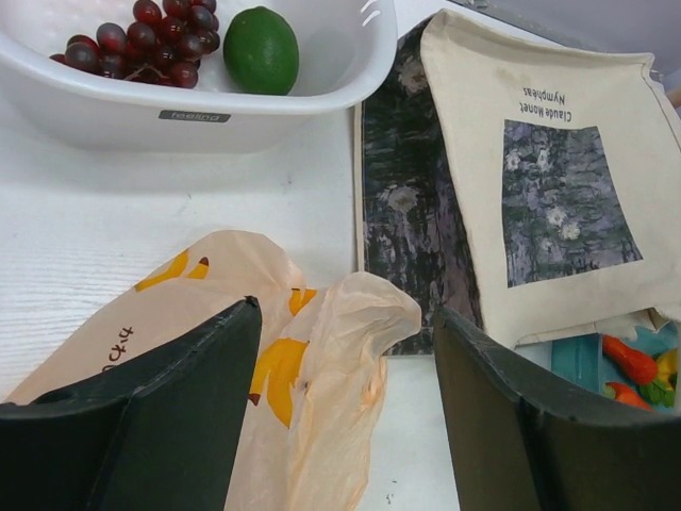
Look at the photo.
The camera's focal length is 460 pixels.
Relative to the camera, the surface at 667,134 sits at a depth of 52 centimeters.
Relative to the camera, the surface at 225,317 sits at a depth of 13 centimeters.
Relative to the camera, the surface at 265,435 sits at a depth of 21 centimeters.
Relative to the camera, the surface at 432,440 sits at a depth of 47 centimeters.
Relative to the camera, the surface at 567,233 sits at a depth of 50 centimeters.
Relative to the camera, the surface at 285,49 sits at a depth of 41 centimeters.
